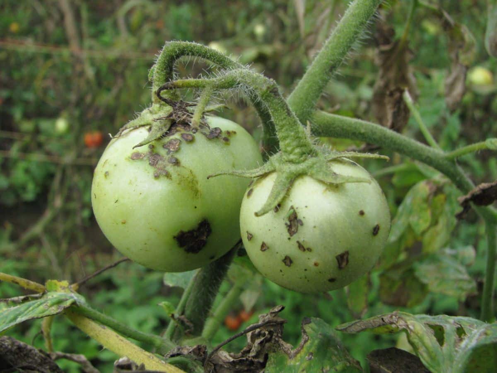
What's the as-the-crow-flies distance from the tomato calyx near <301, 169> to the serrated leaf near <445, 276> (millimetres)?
approximately 173 millimetres

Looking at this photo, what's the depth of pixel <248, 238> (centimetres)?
approximately 24.5 centimetres

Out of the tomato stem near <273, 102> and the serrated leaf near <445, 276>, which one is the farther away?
the serrated leaf

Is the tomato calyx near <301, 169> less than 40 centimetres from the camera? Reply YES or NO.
YES

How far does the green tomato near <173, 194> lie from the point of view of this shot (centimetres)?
approximately 24.9 centimetres

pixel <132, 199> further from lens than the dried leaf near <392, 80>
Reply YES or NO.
NO

